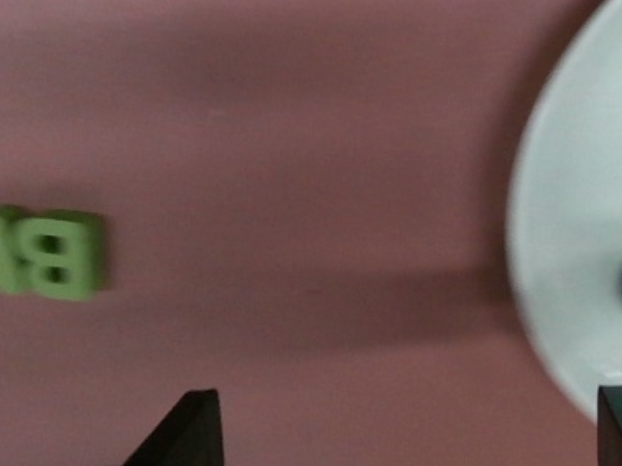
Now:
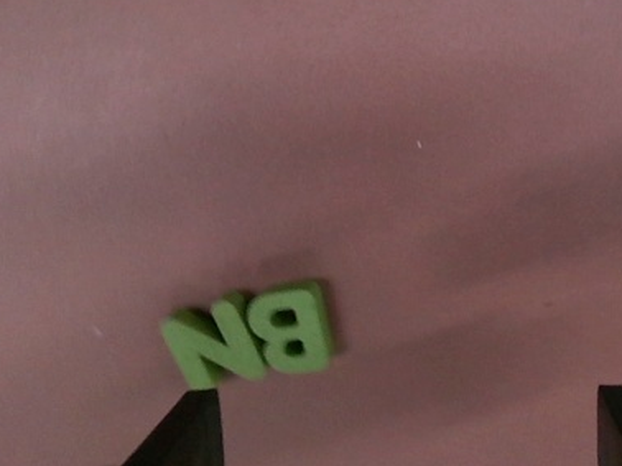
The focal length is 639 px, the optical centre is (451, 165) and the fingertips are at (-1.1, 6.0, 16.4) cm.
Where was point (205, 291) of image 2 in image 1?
out of view
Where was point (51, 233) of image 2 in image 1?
out of view
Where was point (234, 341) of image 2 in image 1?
out of view
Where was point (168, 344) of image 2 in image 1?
out of view
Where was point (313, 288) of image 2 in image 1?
[88, 223]
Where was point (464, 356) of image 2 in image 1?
[228, 319]
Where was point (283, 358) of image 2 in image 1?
[46, 282]
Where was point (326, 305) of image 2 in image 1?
[100, 241]
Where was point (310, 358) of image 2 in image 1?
[73, 287]
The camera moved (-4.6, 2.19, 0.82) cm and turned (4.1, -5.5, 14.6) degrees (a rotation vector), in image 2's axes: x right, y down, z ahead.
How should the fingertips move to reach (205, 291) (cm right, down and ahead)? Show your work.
Match in image 1: out of view, so can't triangulate
Estimated depth: about 22.6 cm
Right of the camera = (x - centre x) * depth / focal length = (205 - 451) * 22.6 / 639 = -8.7 cm
Down from the camera = (y - centre y) * depth / focal length = (291 - 165) * 22.6 / 639 = 4.5 cm
Offset = (right, down, depth) - fingertips = (-8.7, 4.5, 22.6) - (-1.1, 6.0, 16.4) = (-7.6, -1.5, 6.2) cm
Between the fingers? no
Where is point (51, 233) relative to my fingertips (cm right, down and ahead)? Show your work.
Match in image 1: out of view, so can't triangulate
Estimated depth: about 22.2 cm
Right of the camera: about -14.1 cm
Down from the camera: about 2.4 cm
Offset = (right, down, depth) - fingertips = (-14.1, 2.4, 22.2) - (-1.1, 6.0, 16.4) = (-13.0, -3.6, 5.8) cm
Between the fingers? no
